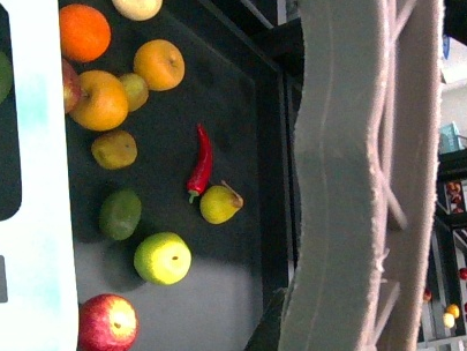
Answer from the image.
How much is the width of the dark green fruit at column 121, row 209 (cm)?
I'd say 5.0 cm.
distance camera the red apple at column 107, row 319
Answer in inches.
I'd say 21.9 in.
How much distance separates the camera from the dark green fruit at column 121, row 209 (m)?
0.624 m or so.
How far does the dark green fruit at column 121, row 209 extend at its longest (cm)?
My estimate is 7.1 cm.
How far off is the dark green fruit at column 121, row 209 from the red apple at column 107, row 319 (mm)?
Close to 149 mm.
